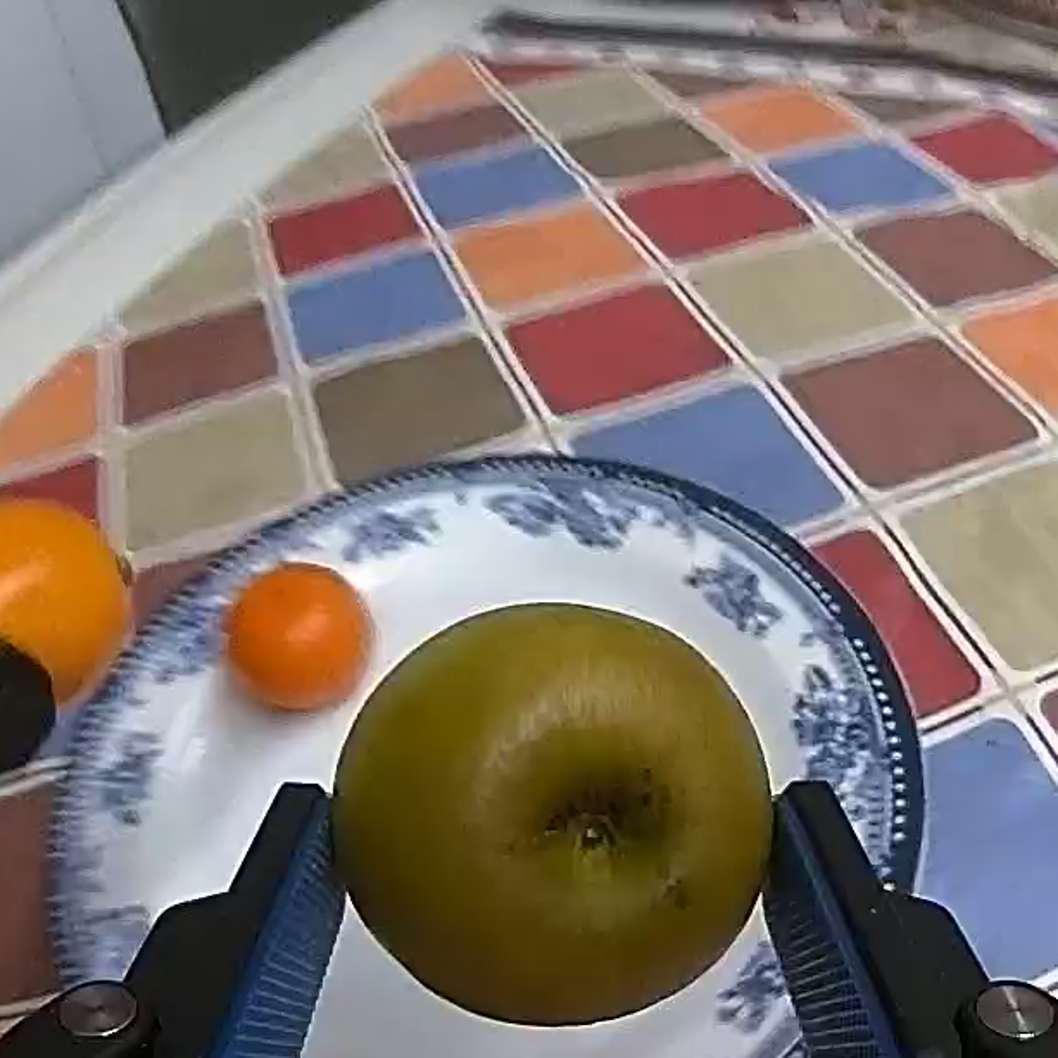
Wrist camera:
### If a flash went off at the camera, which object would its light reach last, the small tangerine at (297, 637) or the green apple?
the small tangerine

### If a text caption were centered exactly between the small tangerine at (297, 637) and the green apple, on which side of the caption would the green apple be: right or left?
right

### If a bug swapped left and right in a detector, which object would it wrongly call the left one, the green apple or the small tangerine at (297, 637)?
the green apple

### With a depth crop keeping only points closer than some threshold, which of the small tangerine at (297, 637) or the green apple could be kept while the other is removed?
the green apple

